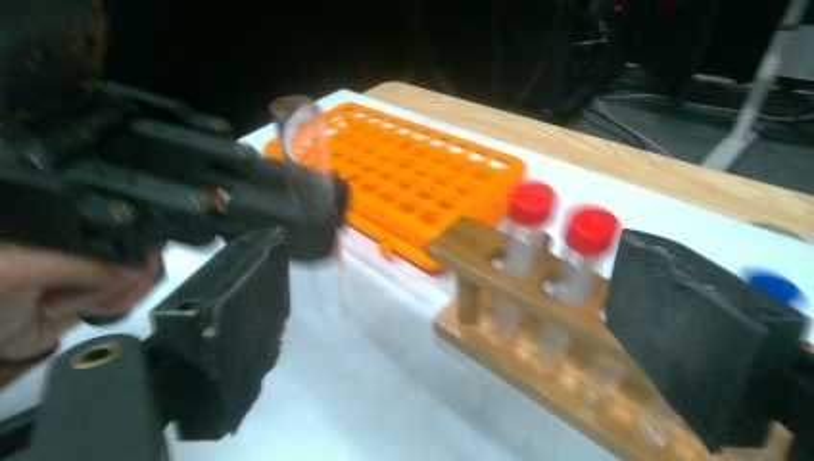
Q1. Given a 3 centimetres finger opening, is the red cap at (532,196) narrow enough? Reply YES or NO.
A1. YES

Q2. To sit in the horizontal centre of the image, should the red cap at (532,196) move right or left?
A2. left

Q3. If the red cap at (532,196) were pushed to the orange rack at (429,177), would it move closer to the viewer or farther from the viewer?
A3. farther

